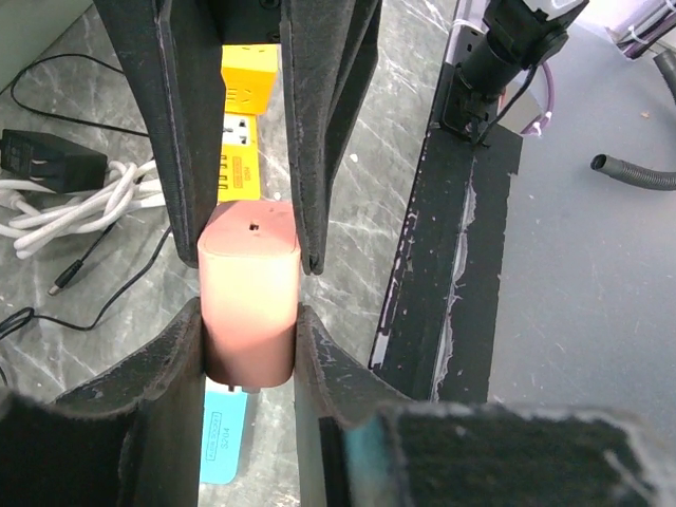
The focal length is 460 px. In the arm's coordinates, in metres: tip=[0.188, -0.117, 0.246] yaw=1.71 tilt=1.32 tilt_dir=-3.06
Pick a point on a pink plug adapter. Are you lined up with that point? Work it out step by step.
Pink plug adapter: pixel (248, 248)
Spot straight below the gripper: (255, 309)
Offset right in the image ~ -0.009 m
Offset up in the image ~ 0.004 m
Image right, in the arm's axes = (cos(yaw), sin(yaw)) = (cos(1.71), sin(1.71)) = (-0.139, 0.990)
Image up, in the arm's axes = (-sin(yaw), cos(yaw)) = (-0.990, -0.139)
Move = offset right * image right + offset up * image up = -0.009 * (-0.139, 0.990) + 0.004 * (-0.990, -0.139) = (-0.003, -0.009) m
Goal = tip + move = (0.188, -0.117) + (-0.003, -0.009) = (0.185, -0.126) m
Length of the move = sqrt((-0.003)**2 + (-0.009)**2) = 0.009 m
Lined up (within 0.02 m)? 0.009 < 0.02, so yes
